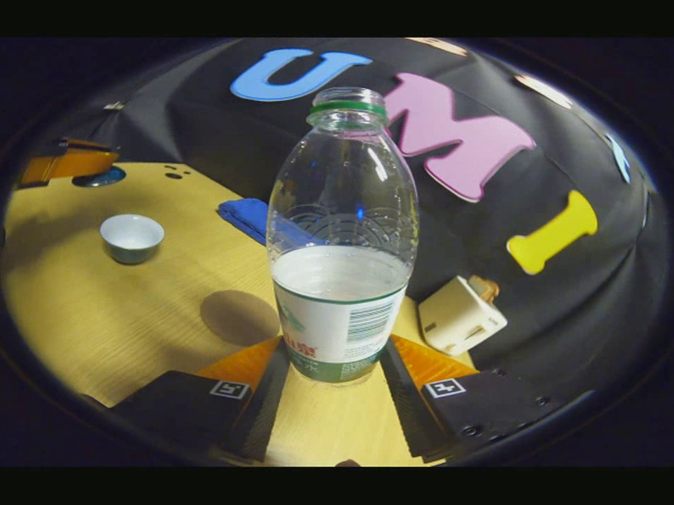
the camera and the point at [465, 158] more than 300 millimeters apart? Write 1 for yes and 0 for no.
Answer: 1
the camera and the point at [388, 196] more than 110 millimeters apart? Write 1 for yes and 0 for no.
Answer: 0
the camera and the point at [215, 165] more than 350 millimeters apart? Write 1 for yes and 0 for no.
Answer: 1
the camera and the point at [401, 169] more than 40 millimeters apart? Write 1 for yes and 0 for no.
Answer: 1
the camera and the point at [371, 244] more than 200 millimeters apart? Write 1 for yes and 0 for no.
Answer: 0
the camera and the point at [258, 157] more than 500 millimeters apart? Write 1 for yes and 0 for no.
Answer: 1
